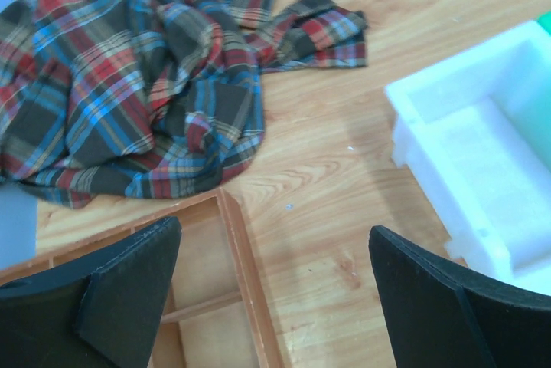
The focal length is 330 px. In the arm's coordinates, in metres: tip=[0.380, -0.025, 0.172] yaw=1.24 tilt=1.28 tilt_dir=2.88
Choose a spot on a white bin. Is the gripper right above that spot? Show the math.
White bin: at (493, 134)
Where the gripper would land: (316, 276)
Error right in the image ≈ 0.165 m
Error up in the image ≈ 0.122 m
Image right, in the arm's axes = (cos(yaw), sin(yaw)) = (cos(1.24), sin(1.24)) = (0.325, 0.946)
Image up, in the arm's axes = (-sin(yaw), cos(yaw)) = (-0.946, 0.325)
Move = error right * image right + error up * image up = 0.165 * (0.325, 0.946) + 0.122 * (-0.946, 0.325) = (-0.062, 0.196) m
Goal = tip + move = (0.380, -0.025) + (-0.062, 0.196) = (0.318, 0.171) m
Distance to move = sqrt((-0.062)^2 + 0.196^2) = 0.206 m
Lined up (within 0.02 m)? 0.206 >= 0.02, so no
